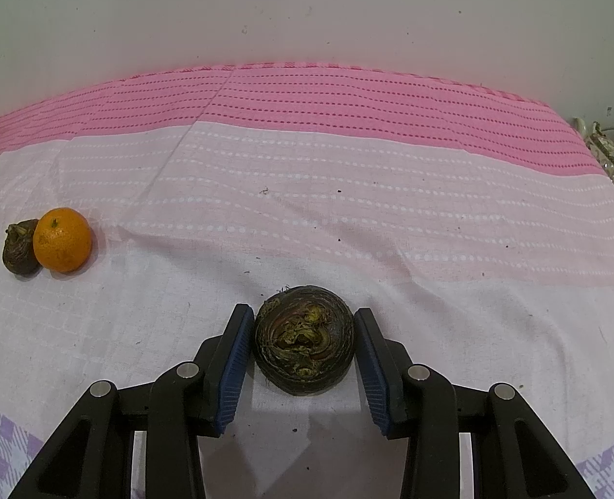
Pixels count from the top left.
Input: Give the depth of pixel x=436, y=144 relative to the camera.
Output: 22.3 cm
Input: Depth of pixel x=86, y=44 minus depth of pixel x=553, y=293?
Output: 11.3 cm
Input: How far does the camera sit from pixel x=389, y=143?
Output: 21.8 cm
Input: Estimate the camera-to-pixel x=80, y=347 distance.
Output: 10.8 cm
